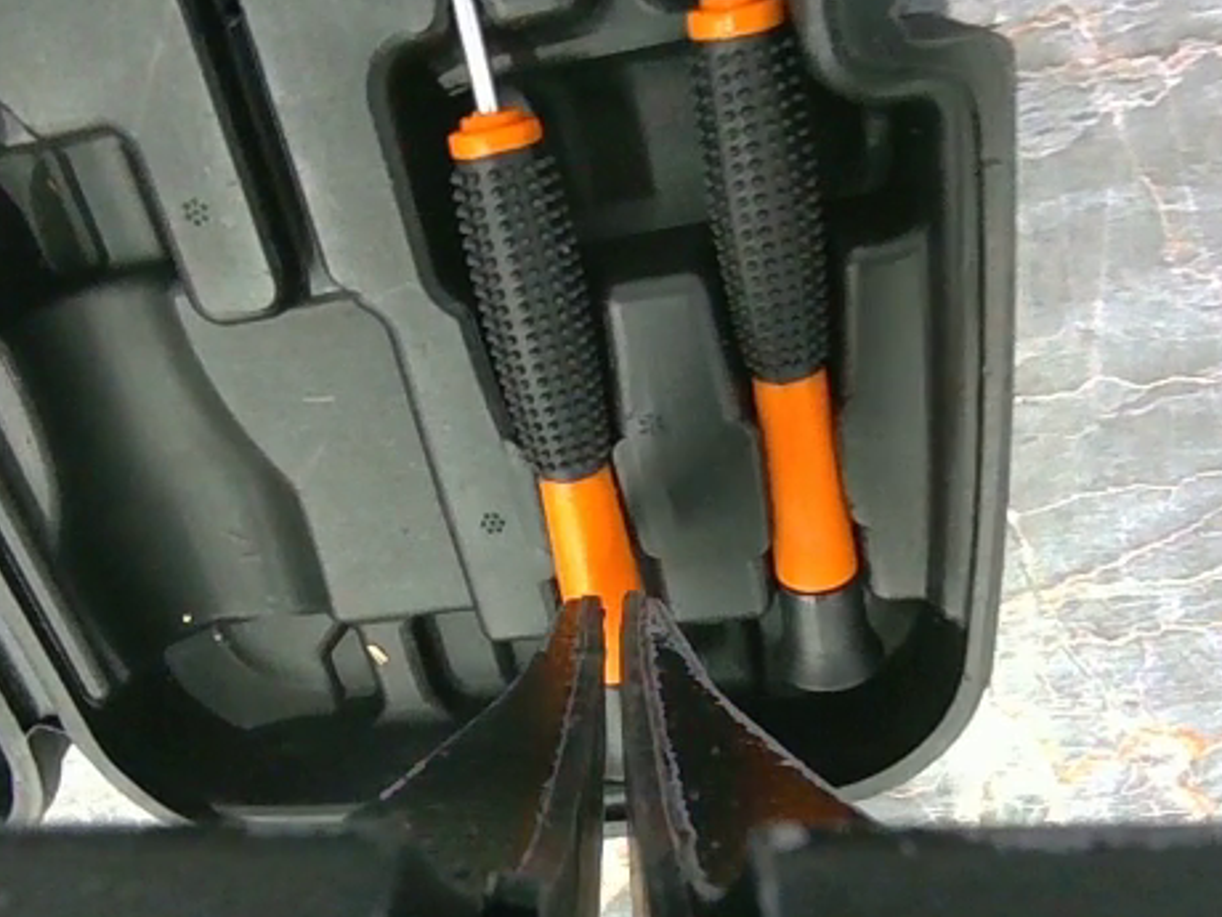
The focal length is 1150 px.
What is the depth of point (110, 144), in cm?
15.9
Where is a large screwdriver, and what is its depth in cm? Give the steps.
Pixel: (532, 291)
Opposite edges: (470, 276), (578, 249)
Apparent span = sqrt((578 - 470)^2 + (276 - 249)^2) = 111 px
Real span ≈ 1.4 cm
Depth = focal length * real span / apparent span = 1150 * 1.4 / 111 = 14.5 cm
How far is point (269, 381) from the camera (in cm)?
16.4
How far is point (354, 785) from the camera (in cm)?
18.9
